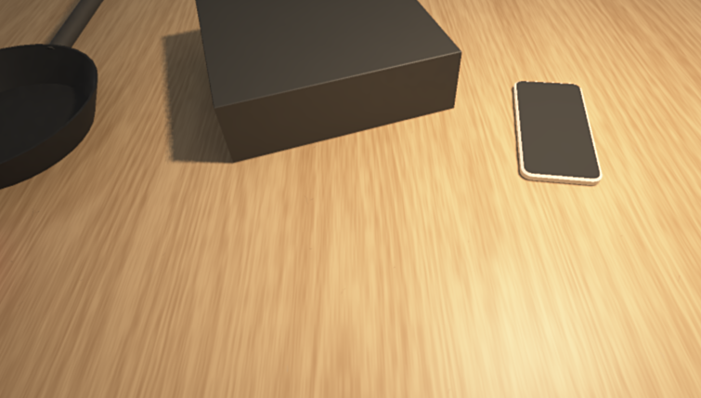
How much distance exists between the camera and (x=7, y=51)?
585 mm

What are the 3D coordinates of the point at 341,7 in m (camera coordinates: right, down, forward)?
(-0.011, -0.226, 0.543)

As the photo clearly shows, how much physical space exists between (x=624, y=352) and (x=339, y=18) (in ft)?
1.41

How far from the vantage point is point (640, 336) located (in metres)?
0.34

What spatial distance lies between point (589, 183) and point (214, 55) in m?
0.40

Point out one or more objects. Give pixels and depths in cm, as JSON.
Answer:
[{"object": "box", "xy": [322, 59], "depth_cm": 47.4}, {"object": "phone", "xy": [554, 134], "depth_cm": 47.7}]

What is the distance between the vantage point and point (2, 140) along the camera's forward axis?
1.739 ft

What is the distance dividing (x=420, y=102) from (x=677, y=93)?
29.8 centimetres

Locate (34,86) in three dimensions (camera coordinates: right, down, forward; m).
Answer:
(-0.409, -0.145, 0.597)

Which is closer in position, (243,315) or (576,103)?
(243,315)

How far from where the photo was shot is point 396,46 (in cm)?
48.2

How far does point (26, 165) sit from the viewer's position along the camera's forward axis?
0.47 m

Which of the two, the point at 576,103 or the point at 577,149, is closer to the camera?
the point at 577,149

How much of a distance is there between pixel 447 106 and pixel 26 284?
1.470 ft

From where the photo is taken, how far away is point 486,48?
60.1 cm

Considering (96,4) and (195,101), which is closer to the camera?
(195,101)

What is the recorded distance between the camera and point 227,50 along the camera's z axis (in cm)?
49.6

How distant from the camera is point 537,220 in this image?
417mm
